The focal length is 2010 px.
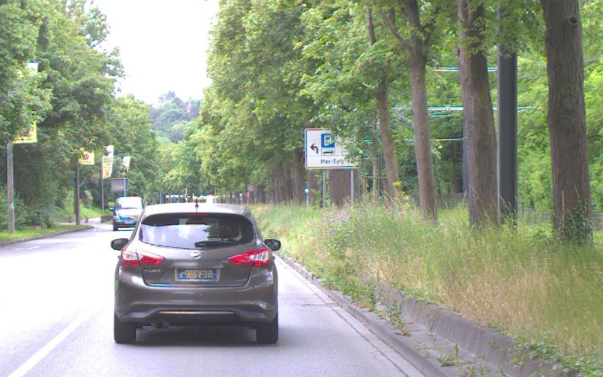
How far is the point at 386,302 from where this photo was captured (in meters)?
26.6

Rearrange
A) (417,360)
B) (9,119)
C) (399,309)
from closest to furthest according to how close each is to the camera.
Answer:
1. (417,360)
2. (399,309)
3. (9,119)

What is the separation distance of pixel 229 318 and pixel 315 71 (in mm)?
41664

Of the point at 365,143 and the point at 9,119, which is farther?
the point at 9,119

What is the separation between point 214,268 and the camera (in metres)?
20.4

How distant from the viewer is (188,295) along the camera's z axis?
20.3 metres

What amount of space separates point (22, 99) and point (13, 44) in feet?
7.34

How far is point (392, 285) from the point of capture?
88.3 ft

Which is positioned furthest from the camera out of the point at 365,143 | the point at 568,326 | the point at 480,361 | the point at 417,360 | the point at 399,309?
the point at 365,143

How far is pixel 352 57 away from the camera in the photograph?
167 ft

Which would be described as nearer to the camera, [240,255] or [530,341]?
[530,341]

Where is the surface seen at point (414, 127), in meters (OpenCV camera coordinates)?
(2.83, -1.52, 50.50)

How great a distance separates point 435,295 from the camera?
24087 millimetres

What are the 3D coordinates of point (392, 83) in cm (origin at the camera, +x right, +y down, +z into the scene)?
(228, -261, 5036)

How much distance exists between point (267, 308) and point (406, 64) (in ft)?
95.9

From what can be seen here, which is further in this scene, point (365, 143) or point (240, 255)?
point (365, 143)

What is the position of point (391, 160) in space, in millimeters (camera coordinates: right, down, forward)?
(2555, -793, 57110)

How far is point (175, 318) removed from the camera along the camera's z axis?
2033 centimetres

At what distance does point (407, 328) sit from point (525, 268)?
415 centimetres

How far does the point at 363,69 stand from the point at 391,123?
490 centimetres

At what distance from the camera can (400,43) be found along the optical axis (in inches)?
1914

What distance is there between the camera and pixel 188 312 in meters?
20.3

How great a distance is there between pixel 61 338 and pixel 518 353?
25.5 ft
